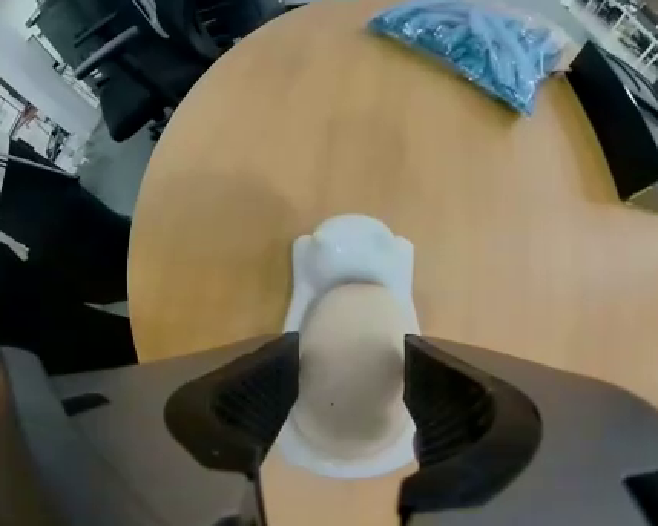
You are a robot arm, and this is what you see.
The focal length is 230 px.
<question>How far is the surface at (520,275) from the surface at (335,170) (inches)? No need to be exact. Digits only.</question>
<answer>8</answer>
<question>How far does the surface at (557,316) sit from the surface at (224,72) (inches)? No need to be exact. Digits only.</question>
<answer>19</answer>
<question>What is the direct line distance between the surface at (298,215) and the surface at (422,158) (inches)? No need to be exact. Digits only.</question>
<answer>5</answer>
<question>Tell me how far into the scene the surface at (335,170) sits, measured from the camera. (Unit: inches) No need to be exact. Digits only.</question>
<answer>8</answer>
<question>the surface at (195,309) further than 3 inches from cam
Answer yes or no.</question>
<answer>yes</answer>
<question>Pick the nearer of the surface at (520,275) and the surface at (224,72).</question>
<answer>surface at (520,275)</answer>
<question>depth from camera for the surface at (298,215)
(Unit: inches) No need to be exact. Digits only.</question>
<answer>8</answer>
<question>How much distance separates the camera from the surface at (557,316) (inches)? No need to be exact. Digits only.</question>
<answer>6</answer>
